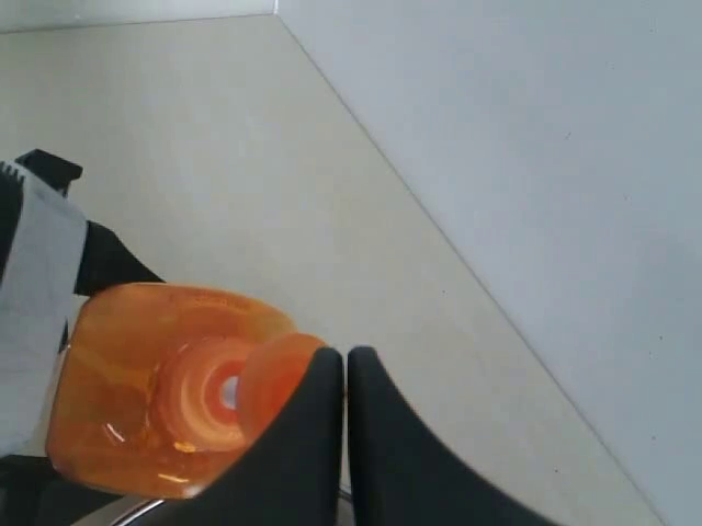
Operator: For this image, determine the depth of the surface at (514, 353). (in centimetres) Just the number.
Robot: 45.8
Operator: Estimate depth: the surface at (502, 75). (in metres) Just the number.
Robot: 0.427
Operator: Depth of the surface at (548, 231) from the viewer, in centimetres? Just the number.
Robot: 42.5
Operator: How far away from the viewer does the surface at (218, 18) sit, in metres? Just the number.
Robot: 0.732
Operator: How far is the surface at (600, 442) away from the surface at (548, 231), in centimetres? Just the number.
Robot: 16.6
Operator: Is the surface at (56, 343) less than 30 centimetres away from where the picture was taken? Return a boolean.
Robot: true
